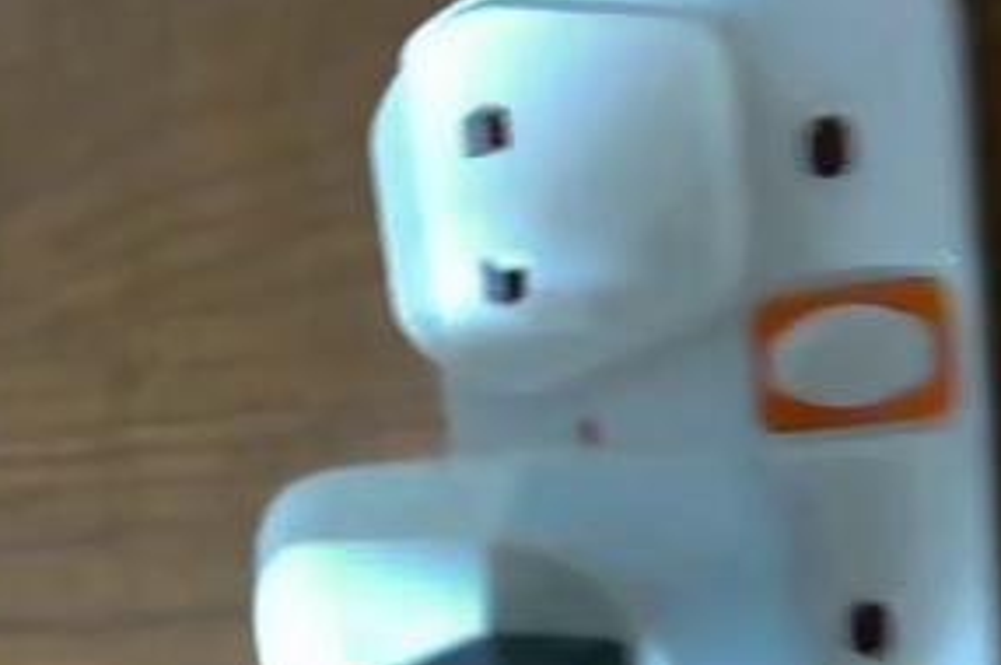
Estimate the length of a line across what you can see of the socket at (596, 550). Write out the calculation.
Physical size ≈ 8.5 cm
Edge pixels: (257, 568), (998, 529)
Size in pixels = sqrt((998 - 257)^2 + (568 - 529)^2) = 742 px
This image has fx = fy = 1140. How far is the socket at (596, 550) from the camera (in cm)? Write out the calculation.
Depth = focal length * physical size / size in pixels = 1140 * 8.5 / 742 = 13.1 cm
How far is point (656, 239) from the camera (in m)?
0.131
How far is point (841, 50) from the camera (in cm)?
12.2
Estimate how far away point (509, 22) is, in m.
0.135
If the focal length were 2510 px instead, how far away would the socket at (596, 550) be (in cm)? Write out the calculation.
Depth = focal length * physical size / size in pixels = 2510 * 8.5 / 742 = 28.8 cm
